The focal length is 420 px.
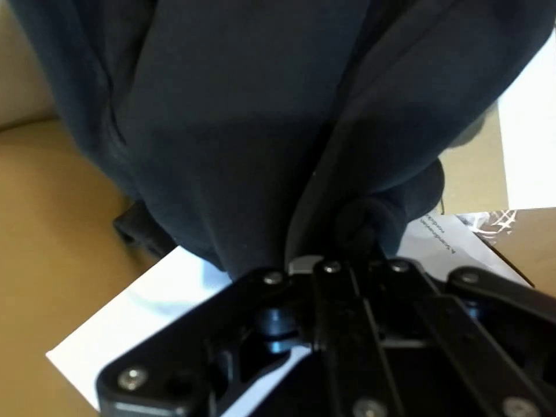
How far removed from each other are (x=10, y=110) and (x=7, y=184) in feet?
0.21

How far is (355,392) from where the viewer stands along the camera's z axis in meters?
0.07

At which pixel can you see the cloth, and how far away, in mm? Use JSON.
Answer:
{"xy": [241, 128], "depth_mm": 159}

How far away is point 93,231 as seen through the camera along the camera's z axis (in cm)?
29.5

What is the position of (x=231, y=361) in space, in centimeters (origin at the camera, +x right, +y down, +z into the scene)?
(-1.2, 3.8, 10.6)

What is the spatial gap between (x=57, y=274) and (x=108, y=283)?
3.2cm

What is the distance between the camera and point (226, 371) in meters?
0.10

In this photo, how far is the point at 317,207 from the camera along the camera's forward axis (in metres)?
0.16

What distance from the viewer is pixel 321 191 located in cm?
15.6

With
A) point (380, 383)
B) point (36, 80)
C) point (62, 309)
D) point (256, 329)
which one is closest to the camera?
point (380, 383)

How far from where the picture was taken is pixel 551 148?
31.7 centimetres

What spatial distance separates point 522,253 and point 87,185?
0.36m

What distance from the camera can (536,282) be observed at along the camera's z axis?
373 millimetres

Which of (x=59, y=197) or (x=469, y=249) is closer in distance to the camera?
(x=59, y=197)

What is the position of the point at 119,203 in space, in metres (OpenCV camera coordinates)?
(-0.119, -0.004, 0.315)

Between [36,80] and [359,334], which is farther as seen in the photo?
[36,80]

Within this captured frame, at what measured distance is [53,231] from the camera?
28.6 cm

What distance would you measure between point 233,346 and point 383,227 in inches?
2.88
